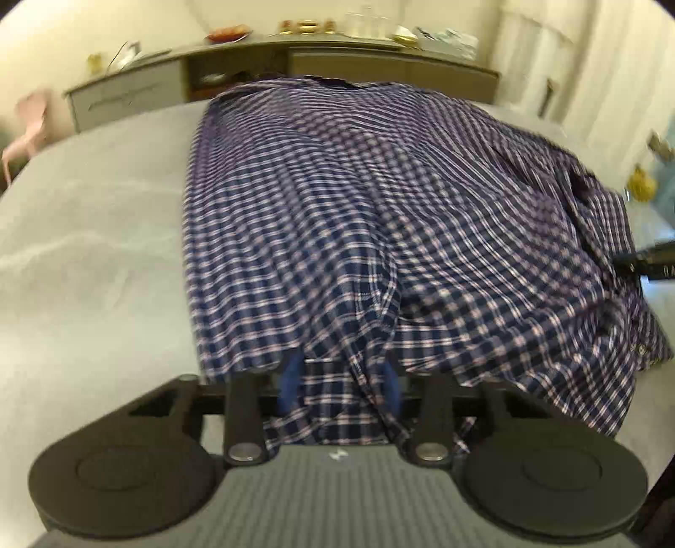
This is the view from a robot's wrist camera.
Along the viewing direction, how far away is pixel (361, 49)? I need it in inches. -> 44.6 in
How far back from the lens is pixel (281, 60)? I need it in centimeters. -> 120.1 cm
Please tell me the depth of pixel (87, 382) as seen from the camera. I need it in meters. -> 0.155 m
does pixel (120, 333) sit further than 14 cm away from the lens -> yep
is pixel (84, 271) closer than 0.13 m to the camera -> nope
